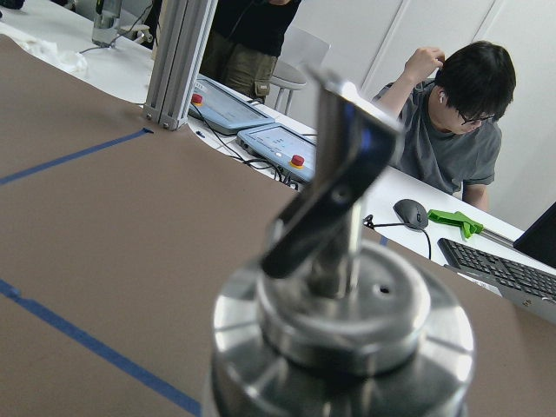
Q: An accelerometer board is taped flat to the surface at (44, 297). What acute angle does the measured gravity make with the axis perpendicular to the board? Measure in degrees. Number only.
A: 0
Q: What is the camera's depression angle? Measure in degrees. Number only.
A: 29
